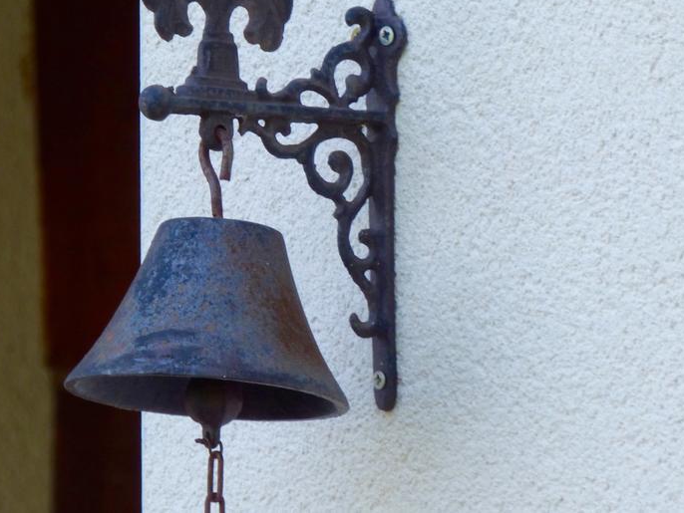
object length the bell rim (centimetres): 12.8
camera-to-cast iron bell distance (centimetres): 114.9
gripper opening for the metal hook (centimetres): 1.4
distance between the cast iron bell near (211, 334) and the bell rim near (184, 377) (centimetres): 4.4
